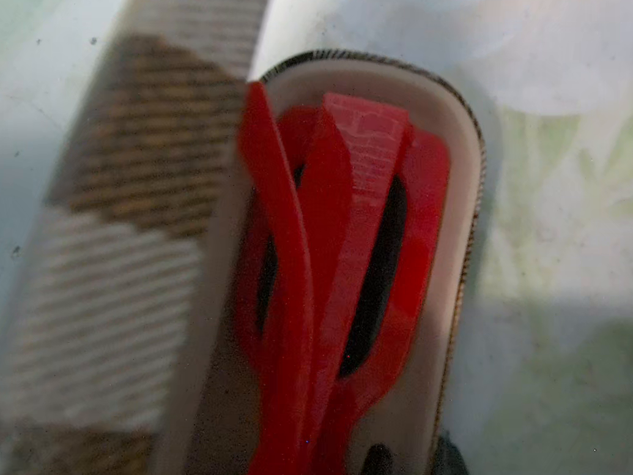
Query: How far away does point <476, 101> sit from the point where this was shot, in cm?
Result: 10.6 cm
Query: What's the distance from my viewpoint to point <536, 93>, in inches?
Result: 3.9 in
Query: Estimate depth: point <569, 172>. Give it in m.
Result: 0.092 m
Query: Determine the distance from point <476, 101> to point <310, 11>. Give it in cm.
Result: 6.4 cm
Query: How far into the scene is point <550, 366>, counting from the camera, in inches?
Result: 3.5 in
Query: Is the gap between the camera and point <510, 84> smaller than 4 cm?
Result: No
